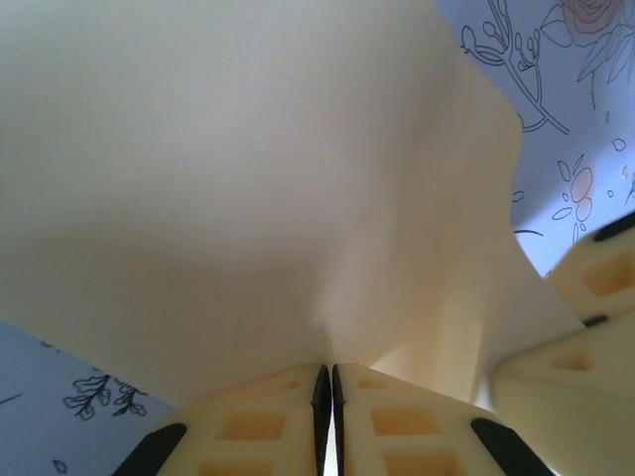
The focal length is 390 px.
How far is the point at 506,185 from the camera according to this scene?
0.11 meters

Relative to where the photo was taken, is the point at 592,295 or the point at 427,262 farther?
the point at 427,262

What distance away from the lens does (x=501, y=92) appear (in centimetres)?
10.1

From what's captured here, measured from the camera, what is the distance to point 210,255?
0.07 m

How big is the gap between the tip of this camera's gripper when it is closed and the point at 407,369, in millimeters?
26

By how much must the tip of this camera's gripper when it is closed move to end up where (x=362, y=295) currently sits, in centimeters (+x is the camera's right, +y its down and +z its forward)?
(0.8, -2.1, 0.0)

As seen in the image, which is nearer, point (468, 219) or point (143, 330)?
point (143, 330)

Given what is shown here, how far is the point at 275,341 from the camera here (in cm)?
8.4

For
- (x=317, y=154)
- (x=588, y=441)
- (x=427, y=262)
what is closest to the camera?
(x=588, y=441)

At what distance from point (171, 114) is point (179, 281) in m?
0.03

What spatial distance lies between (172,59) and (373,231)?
2.12 inches

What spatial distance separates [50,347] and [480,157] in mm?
103

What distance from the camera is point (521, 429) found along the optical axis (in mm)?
69

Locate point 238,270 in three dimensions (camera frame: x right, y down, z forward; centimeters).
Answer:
(-1.6, 0.6, 7.6)

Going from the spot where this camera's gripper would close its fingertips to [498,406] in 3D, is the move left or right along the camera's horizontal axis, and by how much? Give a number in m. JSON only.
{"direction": "right", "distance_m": 0.032}

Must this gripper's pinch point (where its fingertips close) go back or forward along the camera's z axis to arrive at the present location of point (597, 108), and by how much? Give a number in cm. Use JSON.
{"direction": "forward", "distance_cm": 3.1}

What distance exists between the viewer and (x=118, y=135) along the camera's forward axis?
6.1 cm

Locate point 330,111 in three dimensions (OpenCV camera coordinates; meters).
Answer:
(0.002, -0.026, 0.079)

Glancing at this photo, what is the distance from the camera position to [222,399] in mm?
73

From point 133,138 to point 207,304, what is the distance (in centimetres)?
3.3

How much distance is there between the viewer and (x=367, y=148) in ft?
0.28

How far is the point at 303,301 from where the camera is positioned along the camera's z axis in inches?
3.37

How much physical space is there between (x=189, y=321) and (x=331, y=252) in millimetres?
33

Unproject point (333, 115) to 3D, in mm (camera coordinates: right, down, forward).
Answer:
(3, -25, 79)

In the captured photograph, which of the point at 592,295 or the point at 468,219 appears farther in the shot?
the point at 468,219

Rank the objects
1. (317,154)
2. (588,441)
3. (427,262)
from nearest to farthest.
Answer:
(588,441)
(317,154)
(427,262)
